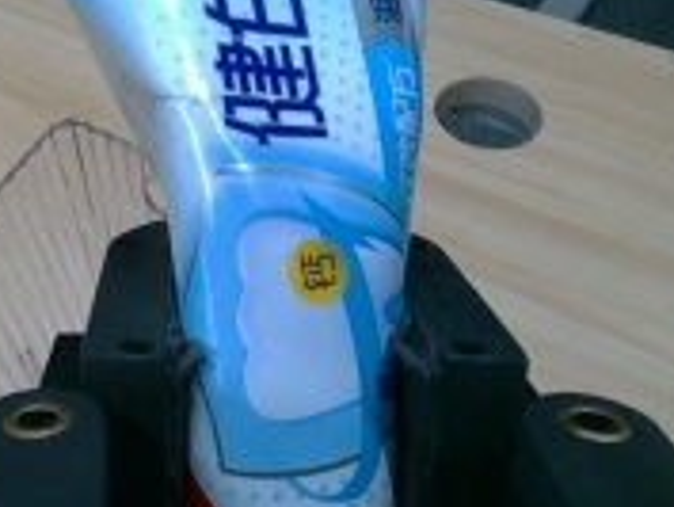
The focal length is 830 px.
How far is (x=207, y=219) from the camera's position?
8.2cm

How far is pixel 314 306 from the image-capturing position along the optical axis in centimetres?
8.3

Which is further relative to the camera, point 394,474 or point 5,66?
point 5,66

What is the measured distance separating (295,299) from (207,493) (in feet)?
0.069

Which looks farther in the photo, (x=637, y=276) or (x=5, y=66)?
(x=5, y=66)

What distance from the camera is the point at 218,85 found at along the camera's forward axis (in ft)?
0.275

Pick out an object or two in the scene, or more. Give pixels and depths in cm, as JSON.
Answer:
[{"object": "toothpaste tube", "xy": [260, 93], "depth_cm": 8.5}]

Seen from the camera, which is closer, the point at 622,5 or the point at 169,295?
the point at 169,295

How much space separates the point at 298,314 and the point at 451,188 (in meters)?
0.301

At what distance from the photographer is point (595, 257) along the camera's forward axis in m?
0.359

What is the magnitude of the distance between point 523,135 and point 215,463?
0.346 metres

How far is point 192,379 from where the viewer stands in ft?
0.265

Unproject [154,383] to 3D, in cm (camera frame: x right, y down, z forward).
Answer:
(-1.7, 1.2, 7.6)

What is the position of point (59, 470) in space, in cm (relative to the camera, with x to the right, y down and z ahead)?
(-2.2, 1.7, 6.3)

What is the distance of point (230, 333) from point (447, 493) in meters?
0.026

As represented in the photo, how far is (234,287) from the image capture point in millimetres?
82

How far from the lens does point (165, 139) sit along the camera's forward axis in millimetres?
84

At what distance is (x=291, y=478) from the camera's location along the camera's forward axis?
8.0cm
